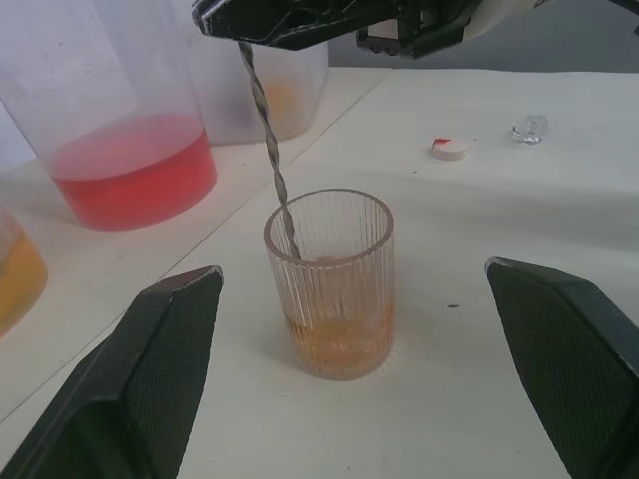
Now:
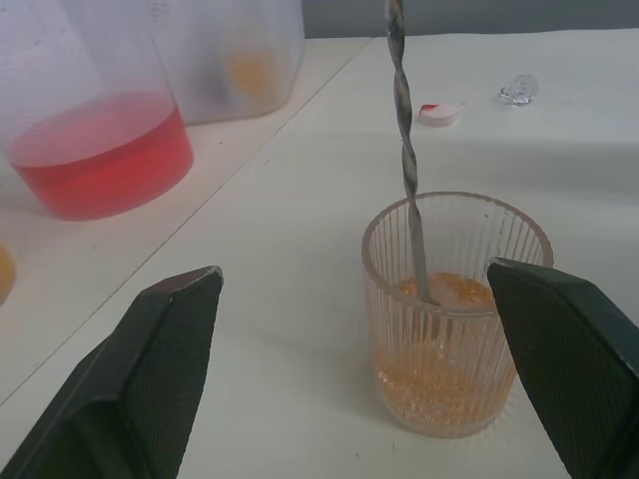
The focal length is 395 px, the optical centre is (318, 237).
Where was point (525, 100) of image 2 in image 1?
[536, 139]
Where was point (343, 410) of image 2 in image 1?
[340, 426]
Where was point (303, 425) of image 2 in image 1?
[301, 437]
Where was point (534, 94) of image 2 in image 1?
[544, 134]
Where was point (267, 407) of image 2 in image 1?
[269, 418]
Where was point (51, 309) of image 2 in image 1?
[77, 312]
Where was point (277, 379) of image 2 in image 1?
[280, 393]
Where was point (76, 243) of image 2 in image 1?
[103, 252]
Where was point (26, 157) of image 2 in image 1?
[65, 170]
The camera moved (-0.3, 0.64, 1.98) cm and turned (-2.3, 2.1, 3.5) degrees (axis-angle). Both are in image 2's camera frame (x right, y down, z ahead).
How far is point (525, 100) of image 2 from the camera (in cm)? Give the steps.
In image 1: (536, 139)
Lens distortion: small
Corrected for the turn = (536, 139) rotated by (2.3, -2.1, -3.5) degrees = (513, 111)
Shift in x = 513 − 525 = -12 px
Pixels from centre = 513 − 318 = 195 px
Depth = (focal length × move right − pixels from centre × move ahead) / shift = (395 × (-0.3) − 195 × 1.98) / (-12) = (-118.5 − 386.1) / (-12) = -504.6 / (-12) = 42.1 cm
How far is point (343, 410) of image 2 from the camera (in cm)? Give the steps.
In image 1: (340, 426)
Lens distortion: small
Corrected for the turn = (340, 426) rotated by (2.3, -2.1, -3.5) degrees = (336, 405)
Shift in x = 336 − 343 = -7 px, too small to triangulate
Estimated depth ≈ 20.1 cm
